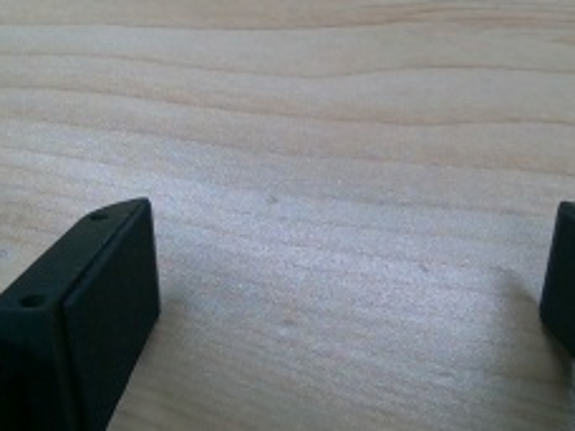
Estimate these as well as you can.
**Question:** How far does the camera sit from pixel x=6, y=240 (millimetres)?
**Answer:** I'd say 112 mm.

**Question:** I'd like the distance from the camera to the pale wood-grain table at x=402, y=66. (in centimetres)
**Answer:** Roughly 13.3 cm from the viewpoint.

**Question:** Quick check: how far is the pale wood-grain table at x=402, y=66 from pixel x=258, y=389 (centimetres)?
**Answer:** The distance is about 8.3 cm.

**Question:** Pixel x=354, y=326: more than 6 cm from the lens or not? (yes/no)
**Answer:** Yes.

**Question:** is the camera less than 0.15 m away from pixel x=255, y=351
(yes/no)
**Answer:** Yes.

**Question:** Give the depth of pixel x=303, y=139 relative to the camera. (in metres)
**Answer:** Around 0.123 m.

